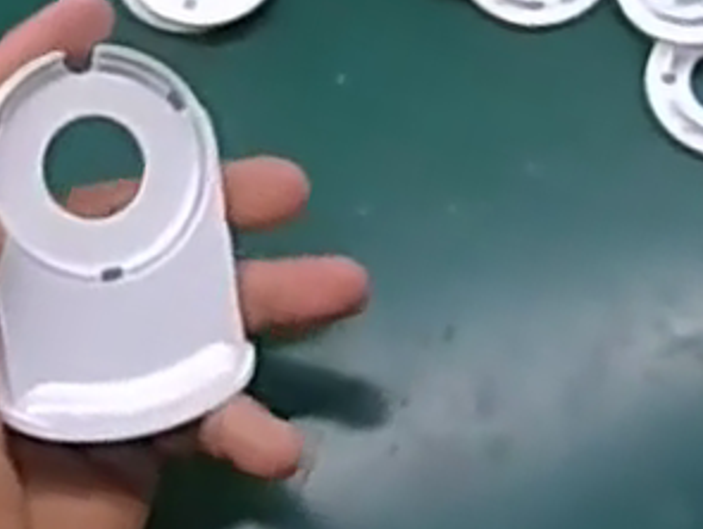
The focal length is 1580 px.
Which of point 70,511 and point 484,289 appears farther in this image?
point 484,289

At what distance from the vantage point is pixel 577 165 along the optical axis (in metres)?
0.432

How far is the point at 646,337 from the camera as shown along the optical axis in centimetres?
41.3

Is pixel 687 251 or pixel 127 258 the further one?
pixel 687 251

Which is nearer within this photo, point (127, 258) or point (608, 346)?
point (127, 258)

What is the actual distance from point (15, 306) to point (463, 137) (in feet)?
0.468

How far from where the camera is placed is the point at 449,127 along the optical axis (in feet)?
1.440

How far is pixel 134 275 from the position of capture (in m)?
0.362

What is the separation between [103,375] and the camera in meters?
0.360

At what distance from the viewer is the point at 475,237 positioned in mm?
428

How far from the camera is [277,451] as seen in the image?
35.5 cm

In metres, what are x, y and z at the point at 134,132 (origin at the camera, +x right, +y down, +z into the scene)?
(-0.049, -0.030, 0.362)

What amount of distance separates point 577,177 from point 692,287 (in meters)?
0.044

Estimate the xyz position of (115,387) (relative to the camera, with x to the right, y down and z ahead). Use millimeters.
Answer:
(-53, 28, 361)

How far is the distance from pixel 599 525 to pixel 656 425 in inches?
1.17

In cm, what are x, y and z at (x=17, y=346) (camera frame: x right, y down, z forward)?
(-7.3, 1.8, 35.2)

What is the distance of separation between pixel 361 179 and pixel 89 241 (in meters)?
0.099

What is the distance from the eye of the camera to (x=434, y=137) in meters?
0.438

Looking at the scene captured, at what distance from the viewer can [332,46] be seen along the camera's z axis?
44.5 centimetres

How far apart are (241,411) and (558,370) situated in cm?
9.5

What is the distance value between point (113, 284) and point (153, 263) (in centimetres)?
1.0
